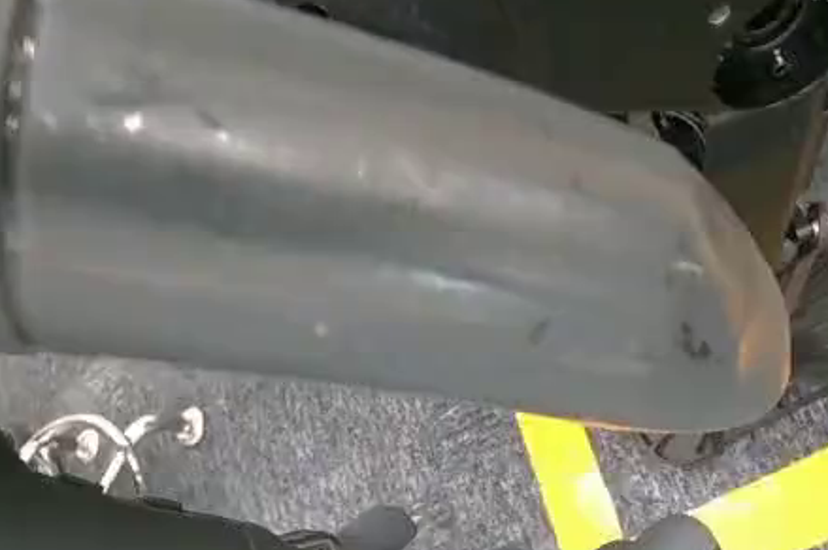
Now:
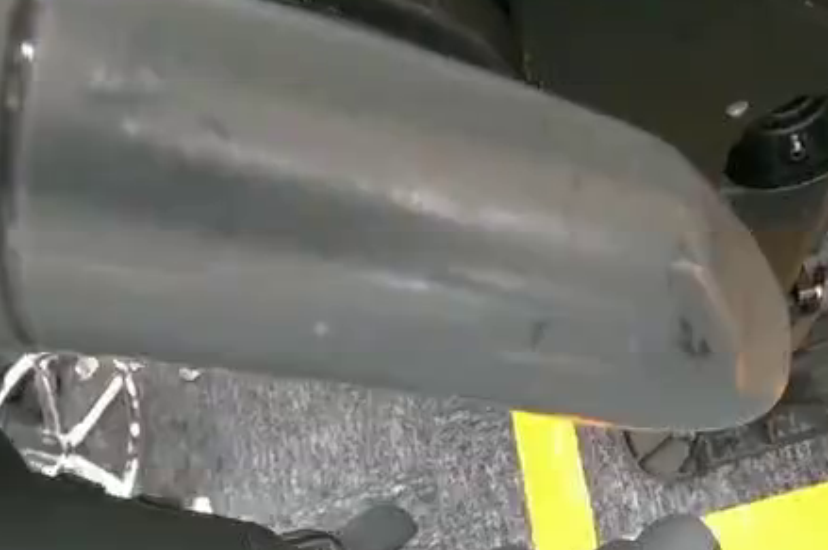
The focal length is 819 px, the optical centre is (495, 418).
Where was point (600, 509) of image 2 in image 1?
[622, 504]
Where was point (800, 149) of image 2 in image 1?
[783, 64]
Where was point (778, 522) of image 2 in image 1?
[803, 487]
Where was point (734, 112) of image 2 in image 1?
[716, 20]
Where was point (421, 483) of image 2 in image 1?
[437, 509]
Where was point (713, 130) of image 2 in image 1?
[701, 38]
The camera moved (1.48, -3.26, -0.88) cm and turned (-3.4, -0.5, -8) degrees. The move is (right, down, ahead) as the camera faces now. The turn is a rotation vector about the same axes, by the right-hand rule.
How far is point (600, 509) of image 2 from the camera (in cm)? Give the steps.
In image 1: (622, 504)
Lens distortion: small
With the camera's turn undone = (622, 504) rotated by (3.4, 0.5, 8) degrees = (619, 473)
Shift in y = 473 − 509 = -36 px
Pixels from centre = 473 − 418 = 55 px
Depth = (focal length × move down − pixels from centre × move ahead) / shift = (819 × (-3.26) − 55 × (-0.88)) / (-36) = (-2669.94 − (-48.4)) / (-36) = -2621.54 / (-36) = 72.8 cm
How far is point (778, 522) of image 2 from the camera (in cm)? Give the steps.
In image 1: (803, 487)
Lens distortion: small
With the camera's turn undone = (803, 487) rotated by (3.4, 0.5, 8) degrees = (800, 481)
Shift in y = 481 − 522 = -41 px
Pixels from centre = 481 − 418 = 63 px
Depth = (focal length × move down − pixels from centre × move ahead) / shift = (819 × (-3.26) − 63 × (-0.88)) / (-41) = (-2669.94 − (-55.44)) / (-41) = -2614.5 / (-41) = 63.8 cm
